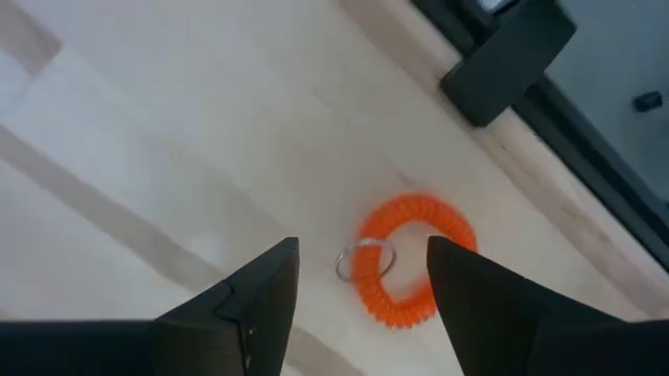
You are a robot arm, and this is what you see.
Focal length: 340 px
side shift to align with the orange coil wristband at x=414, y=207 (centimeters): right by 2.2
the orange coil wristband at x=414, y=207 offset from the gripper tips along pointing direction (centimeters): 3.2
